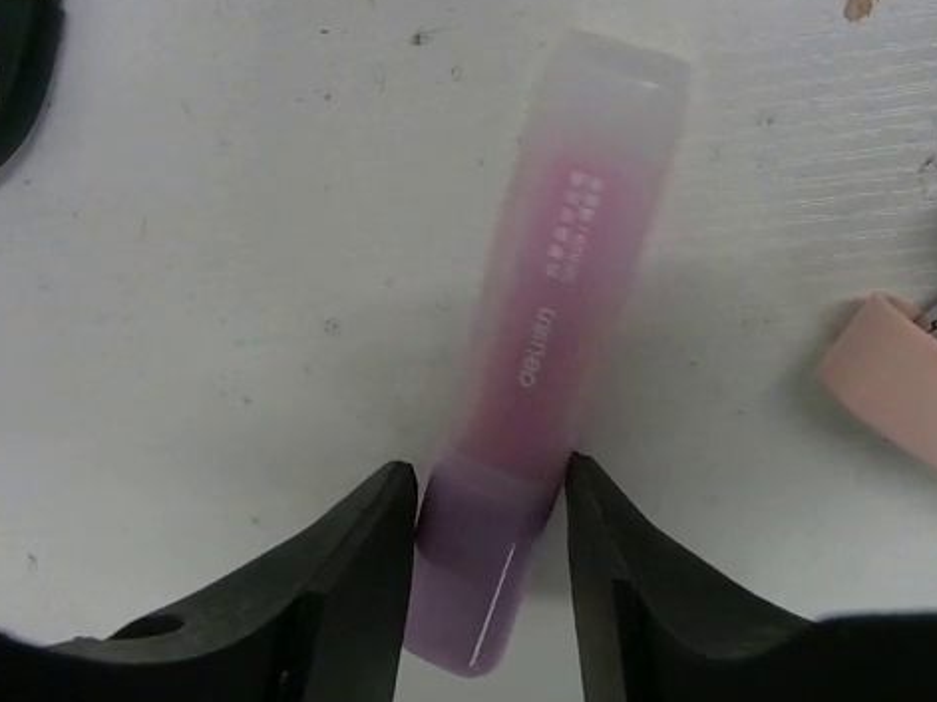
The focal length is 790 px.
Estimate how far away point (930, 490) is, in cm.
13.4
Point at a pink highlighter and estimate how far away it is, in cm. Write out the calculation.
Pixel: (605, 120)
Edge pixels: (435, 663), (628, 46)
Size in the image = √((628 - 435)² + (663 - 46)²) = 646 px
True size ≈ 11.5 cm
Depth = focal length × true size / size in the image = 790 × 11.5 / 646 = 14.1 cm
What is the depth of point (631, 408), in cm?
14.4
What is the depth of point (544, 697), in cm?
16.9
